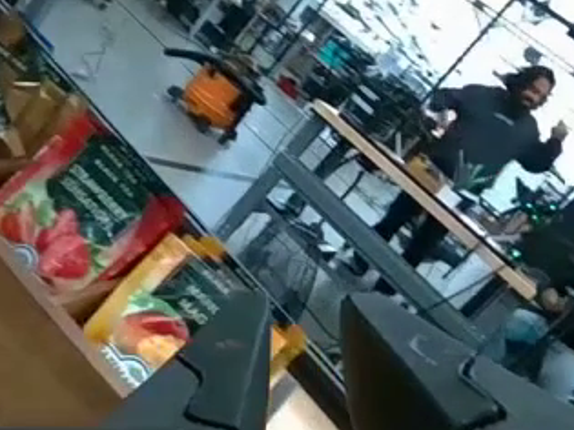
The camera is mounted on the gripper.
<question>Along the viewing direction, how far away is the spot at pixel 82,305, in cm? Answer in JSON.</question>
<answer>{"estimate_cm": 22.6}</answer>
<question>Tell me if the spot at pixel 8,359 is beyond 43 cm from the camera. Answer in JSON.</question>
<answer>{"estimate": false}</answer>
<question>Which of the spot at pixel 57,203 and the spot at pixel 174,376 is at the front, depth-wise? Answer in JSON.</question>
<answer>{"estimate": "spot at pixel 174,376"}</answer>
<question>what is distance between the spot at pixel 465,28 and the spot at pixel 8,359
[cm] Answer in JSON.</question>
<answer>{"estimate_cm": 391.0}</answer>
